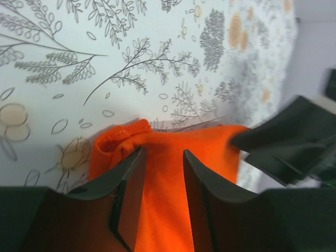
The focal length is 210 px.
The straight-line distance between the gripper tips and the orange-red cloth @ (x=210, y=152) is 0.076 m.
